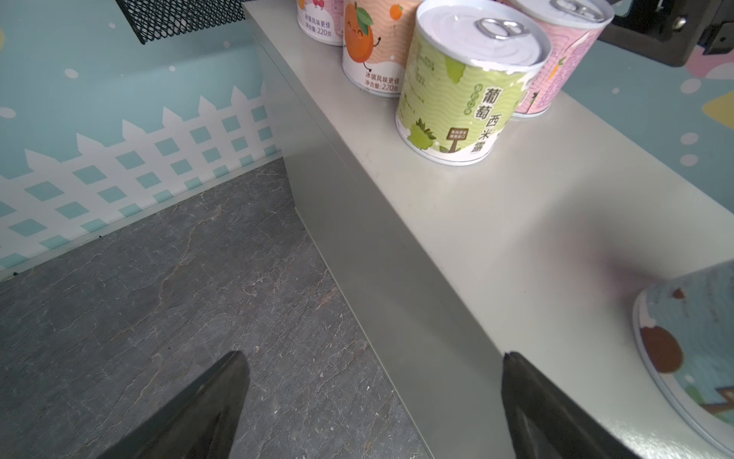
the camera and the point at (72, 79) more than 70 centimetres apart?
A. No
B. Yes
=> A
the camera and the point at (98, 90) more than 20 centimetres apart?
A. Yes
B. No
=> A
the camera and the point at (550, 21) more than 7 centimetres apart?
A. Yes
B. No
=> A
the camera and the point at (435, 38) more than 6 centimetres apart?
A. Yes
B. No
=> A
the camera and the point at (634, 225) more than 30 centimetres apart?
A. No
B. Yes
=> A
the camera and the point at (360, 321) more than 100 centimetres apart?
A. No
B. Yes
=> A
